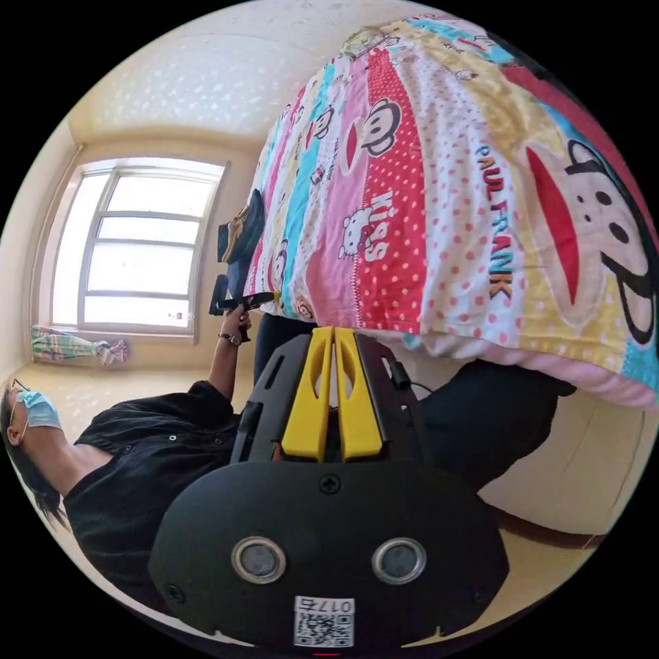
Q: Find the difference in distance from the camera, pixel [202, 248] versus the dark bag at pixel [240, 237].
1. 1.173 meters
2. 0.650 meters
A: 2
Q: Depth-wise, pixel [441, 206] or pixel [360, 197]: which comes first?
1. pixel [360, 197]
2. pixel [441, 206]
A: 2
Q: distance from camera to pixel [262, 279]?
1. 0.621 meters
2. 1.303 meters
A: 1
